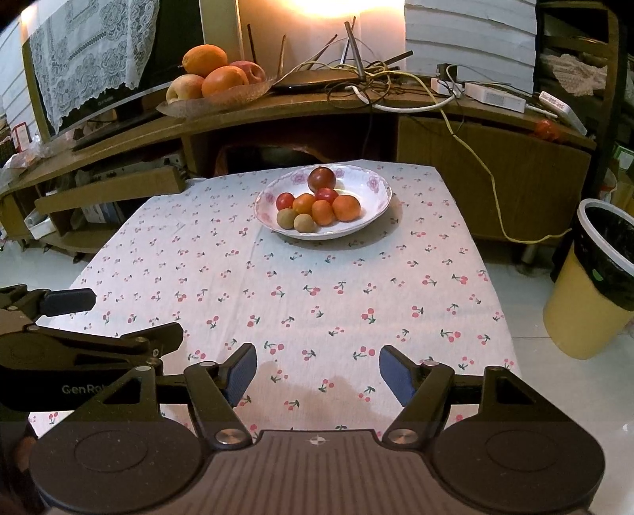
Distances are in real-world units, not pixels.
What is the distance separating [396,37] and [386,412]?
2.812 ft

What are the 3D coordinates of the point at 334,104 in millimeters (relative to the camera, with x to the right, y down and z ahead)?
(25, -288, 424)

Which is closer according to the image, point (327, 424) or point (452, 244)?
point (327, 424)

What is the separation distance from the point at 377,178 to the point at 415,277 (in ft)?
0.57

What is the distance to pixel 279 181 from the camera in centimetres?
42.2

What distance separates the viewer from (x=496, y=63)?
529 mm

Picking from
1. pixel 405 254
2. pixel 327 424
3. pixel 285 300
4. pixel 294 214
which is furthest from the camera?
pixel 294 214

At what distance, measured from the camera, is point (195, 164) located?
530 mm

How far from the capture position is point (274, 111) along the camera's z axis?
0.43 metres

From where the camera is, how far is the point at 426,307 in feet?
0.88

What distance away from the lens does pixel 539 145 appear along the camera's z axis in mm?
395

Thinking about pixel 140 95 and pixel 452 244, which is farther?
pixel 140 95

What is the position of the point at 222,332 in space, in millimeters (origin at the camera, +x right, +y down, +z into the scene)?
(-96, 52, 277)

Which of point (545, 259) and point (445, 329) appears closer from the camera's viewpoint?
point (445, 329)

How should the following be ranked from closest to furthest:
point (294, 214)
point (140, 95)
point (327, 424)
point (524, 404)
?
point (524, 404) → point (327, 424) → point (294, 214) → point (140, 95)

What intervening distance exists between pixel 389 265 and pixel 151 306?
0.922ft

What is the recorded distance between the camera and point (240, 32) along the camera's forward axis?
48.5 centimetres

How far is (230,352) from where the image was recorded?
10.15 inches

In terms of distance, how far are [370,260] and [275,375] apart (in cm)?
16.4

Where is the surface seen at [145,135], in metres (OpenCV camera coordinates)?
(-0.336, -0.277, 0.446)

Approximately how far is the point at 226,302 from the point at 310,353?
114mm

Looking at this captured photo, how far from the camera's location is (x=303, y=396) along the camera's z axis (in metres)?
0.22
